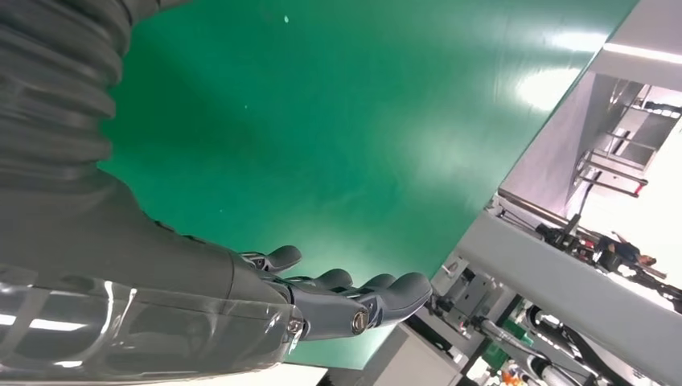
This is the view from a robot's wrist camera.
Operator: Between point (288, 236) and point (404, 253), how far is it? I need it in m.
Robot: roughly 0.256 m
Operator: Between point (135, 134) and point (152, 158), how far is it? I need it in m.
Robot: roughly 0.019 m
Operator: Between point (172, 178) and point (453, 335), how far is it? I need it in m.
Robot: roughly 1.798 m
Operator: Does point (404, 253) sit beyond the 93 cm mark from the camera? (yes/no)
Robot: No
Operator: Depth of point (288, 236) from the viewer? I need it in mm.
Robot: 348 mm, roughly.
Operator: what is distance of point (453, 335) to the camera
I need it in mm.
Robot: It's 1741 mm away.
